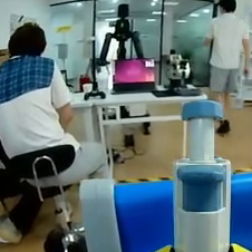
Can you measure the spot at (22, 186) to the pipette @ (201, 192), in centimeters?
around 120.1cm
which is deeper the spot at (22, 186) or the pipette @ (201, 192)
the spot at (22, 186)
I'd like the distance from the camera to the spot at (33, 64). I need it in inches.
around 39.6in
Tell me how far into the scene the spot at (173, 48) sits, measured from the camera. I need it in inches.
around 209.7in
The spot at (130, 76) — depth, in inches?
around 76.1in
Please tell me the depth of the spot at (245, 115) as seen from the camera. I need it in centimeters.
around 340.4cm
